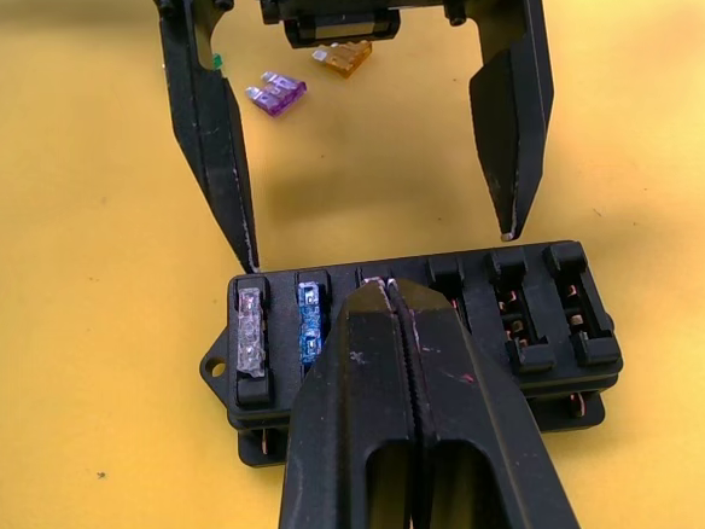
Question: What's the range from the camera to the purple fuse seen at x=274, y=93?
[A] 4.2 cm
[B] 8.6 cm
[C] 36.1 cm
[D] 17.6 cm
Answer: D

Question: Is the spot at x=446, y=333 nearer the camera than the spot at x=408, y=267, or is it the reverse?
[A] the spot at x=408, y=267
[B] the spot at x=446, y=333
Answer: B

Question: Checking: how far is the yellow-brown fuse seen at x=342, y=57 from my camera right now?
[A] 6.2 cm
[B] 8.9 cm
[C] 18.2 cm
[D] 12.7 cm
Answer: C

